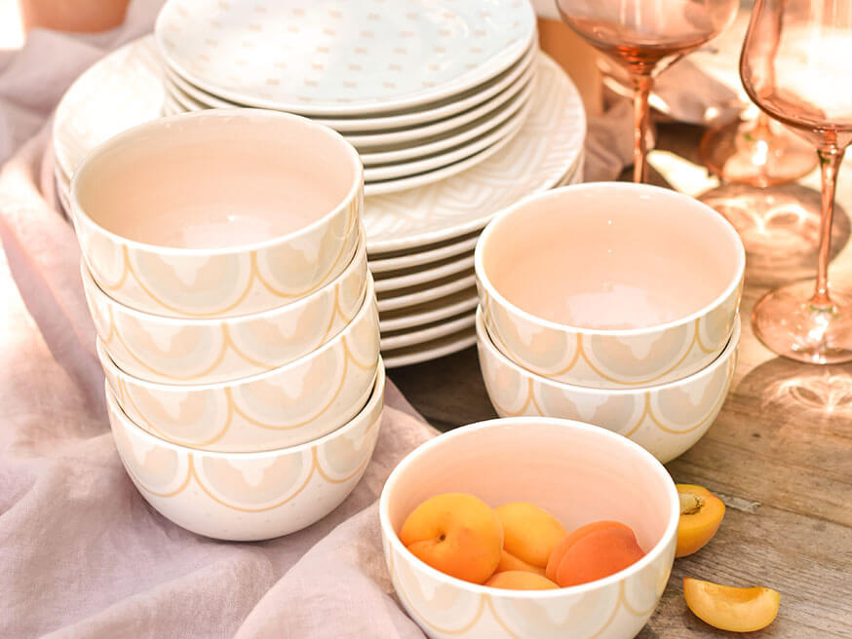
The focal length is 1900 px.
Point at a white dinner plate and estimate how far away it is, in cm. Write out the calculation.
Location: (385, 211)
Edge pixels: (58, 106), (564, 180)
Span in pixels = sqrt((564 - 58)^2 + (180 - 106)^2) = 511 px
Real span: about 28.8 cm
Distance = focal length * real span / span in pixels = 1900 * 28.8 / 511 = 107.1 cm
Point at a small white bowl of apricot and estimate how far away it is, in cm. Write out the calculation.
Location: (529, 531)
Edge pixels: (381, 527), (676, 533)
Span in pixels = sqrt((676 - 381)^2 + (533 - 527)^2) = 295 px
Real span: about 13.1 cm
Distance = focal length * real span / span in pixels = 1900 * 13.1 / 295 = 84.4 cm
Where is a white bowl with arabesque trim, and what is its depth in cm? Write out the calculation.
Location: (218, 211)
Edge pixels: (74, 224), (361, 198)
Span in pixels = sqrt((361 - 74)^2 + (224 - 198)^2) = 288 px
Real span: about 13.7 cm
Distance = focal length * real span / span in pixels = 1900 * 13.7 / 288 = 90.4 cm
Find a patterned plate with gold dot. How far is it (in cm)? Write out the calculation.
Location: (345, 28)
Edge pixels: (155, 34), (532, 21)
Span in pixels = sqrt((532 - 155)^2 + (34 - 21)^2) = 377 px
Real span: about 22.5 cm
Distance = focal length * real span / span in pixels = 1900 * 22.5 / 377 = 113.4 cm
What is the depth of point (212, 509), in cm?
88.0
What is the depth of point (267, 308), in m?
0.842
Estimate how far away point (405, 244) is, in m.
0.978
